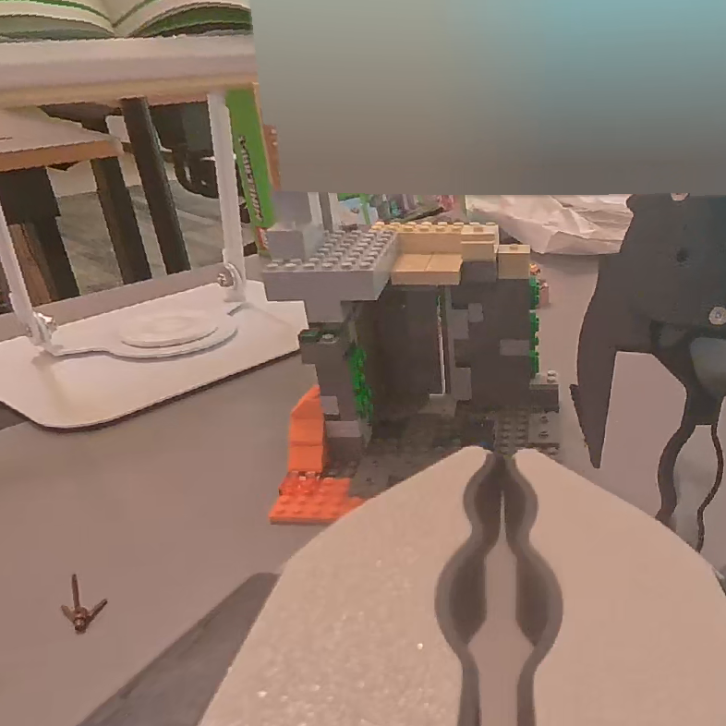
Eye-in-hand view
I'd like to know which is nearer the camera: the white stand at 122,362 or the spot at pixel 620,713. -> spot at pixel 620,713
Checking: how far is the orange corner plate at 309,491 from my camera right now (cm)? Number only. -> 34.6
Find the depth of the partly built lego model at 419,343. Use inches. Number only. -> 16.1
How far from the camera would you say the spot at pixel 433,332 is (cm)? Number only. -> 40.6
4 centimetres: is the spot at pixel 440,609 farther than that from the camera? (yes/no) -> yes
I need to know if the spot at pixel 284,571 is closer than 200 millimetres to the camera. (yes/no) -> yes
